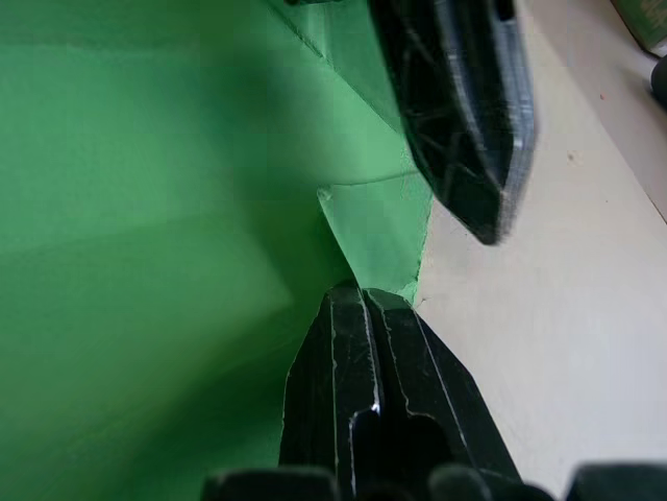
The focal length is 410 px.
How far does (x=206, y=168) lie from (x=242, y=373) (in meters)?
0.053

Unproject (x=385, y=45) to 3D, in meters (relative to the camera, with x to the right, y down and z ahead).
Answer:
(0.011, -0.043, 0.087)

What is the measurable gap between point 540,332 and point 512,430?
0.127ft

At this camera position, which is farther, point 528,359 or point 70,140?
point 528,359

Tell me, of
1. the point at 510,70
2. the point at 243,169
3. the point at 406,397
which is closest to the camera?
the point at 406,397

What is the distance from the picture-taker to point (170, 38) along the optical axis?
118 millimetres

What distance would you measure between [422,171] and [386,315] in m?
0.040

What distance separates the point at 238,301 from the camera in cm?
9.6

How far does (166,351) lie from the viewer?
8.5 centimetres

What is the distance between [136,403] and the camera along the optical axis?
0.079 metres

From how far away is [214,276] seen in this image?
0.314 feet

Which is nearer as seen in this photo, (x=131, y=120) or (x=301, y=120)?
(x=131, y=120)

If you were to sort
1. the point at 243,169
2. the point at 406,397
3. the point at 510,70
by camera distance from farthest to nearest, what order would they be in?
the point at 243,169 > the point at 510,70 > the point at 406,397

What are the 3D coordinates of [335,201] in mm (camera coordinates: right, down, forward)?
(0, -13, 118)

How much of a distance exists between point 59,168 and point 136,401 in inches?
2.14

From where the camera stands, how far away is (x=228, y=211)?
0.104 metres

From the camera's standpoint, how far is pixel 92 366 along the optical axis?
7.9 centimetres

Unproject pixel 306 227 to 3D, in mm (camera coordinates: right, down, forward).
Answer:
(-7, -6, 112)

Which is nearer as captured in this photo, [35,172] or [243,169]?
[35,172]

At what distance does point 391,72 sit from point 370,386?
6.6cm

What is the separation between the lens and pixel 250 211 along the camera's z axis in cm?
10.6

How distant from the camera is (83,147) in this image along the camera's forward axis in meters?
0.095

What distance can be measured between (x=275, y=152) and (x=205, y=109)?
23 mm
